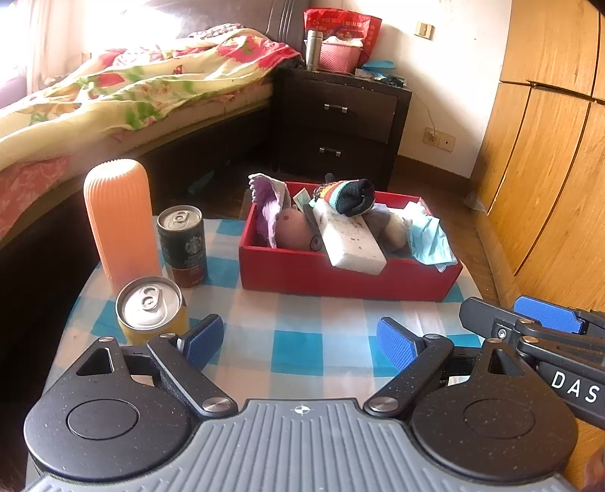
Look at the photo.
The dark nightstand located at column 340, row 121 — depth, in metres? 0.985
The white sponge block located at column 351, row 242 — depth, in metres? 0.278
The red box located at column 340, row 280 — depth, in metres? 0.329
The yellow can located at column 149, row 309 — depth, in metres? 0.174
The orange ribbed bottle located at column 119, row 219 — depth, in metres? 0.181
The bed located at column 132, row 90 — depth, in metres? 0.456
